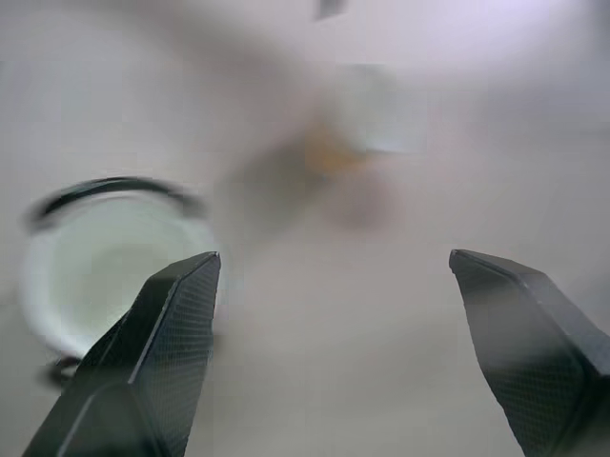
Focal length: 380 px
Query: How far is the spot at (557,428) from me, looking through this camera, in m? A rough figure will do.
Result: 0.06 m.
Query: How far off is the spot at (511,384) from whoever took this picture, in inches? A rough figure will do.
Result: 3 in.
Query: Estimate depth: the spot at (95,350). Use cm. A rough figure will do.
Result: 6 cm.
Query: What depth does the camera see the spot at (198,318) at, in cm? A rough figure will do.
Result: 8 cm.
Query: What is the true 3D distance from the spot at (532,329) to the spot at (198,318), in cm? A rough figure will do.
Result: 7 cm.
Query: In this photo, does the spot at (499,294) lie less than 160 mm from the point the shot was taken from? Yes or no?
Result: Yes.
